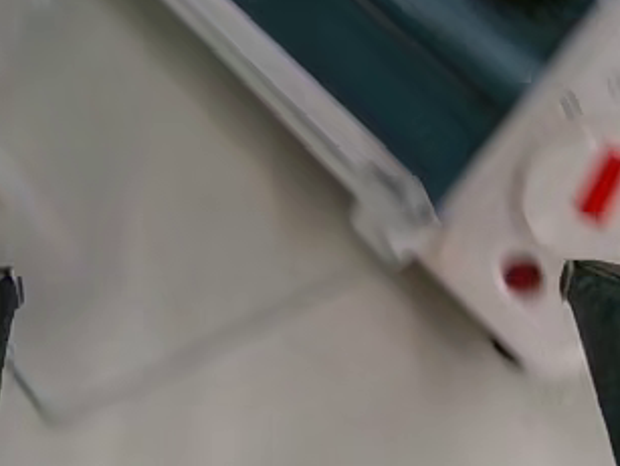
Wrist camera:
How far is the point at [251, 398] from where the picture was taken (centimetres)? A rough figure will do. 23
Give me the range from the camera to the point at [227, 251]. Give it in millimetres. 276
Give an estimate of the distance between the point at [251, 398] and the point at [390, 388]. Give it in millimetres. 52
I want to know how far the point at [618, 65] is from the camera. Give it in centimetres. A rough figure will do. 23
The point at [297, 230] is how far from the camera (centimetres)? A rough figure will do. 30
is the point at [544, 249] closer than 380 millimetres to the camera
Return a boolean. True
